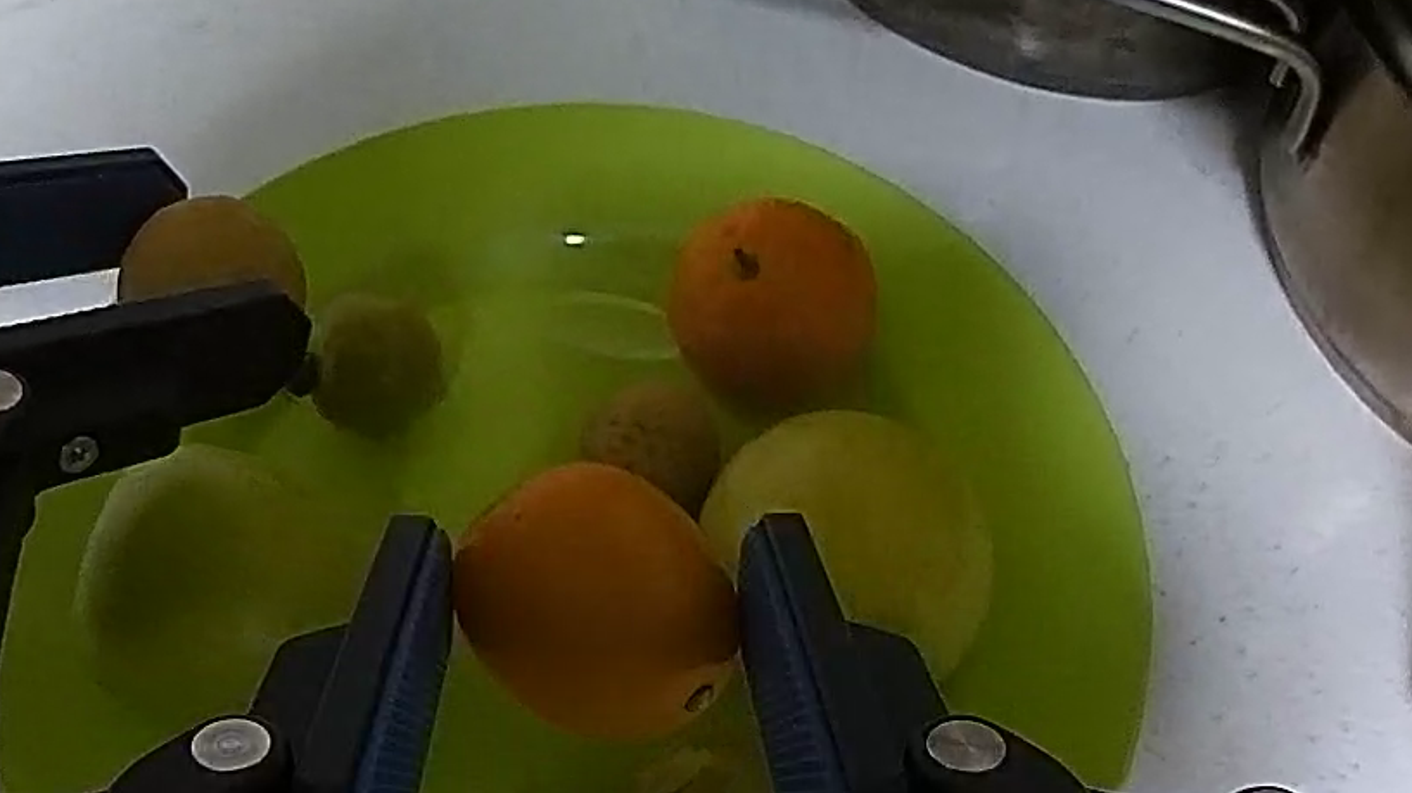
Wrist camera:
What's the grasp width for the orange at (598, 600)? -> 0.032 m
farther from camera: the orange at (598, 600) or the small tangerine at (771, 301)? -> the small tangerine
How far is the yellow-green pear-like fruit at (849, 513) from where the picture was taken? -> 0.152 m
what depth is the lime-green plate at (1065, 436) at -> 0.190 m
